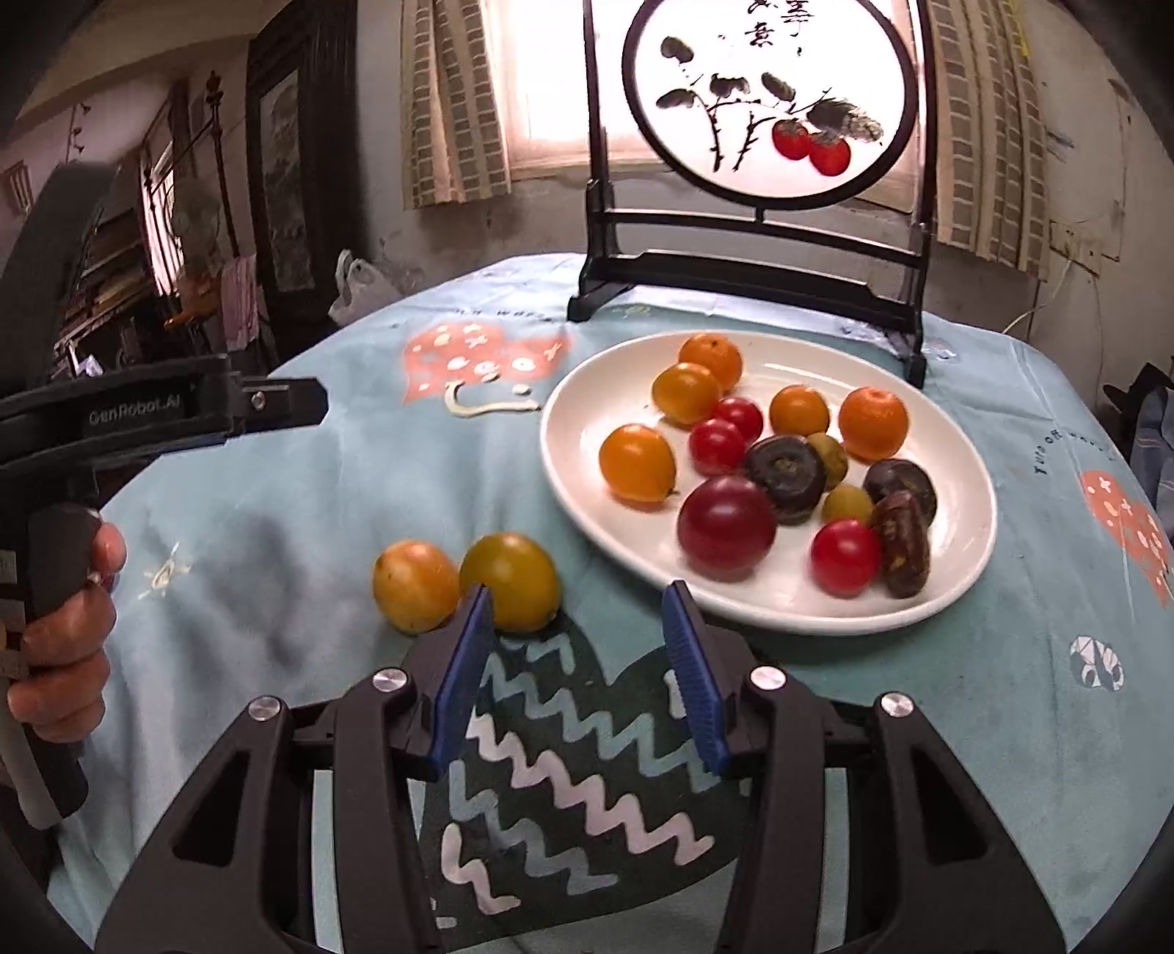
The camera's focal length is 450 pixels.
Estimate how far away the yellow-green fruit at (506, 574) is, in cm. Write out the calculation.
Actual size ≈ 4.1 cm
Edges: (475, 543), (550, 619)
Apparent size = √((550 - 475)² + (619 - 543)²) = 107 px
Depth = focal length × actual size / apparent size = 450 × 4.1 / 107 = 17.2 cm
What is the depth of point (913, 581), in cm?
13.9
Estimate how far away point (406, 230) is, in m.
1.268
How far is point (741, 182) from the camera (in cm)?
35.4
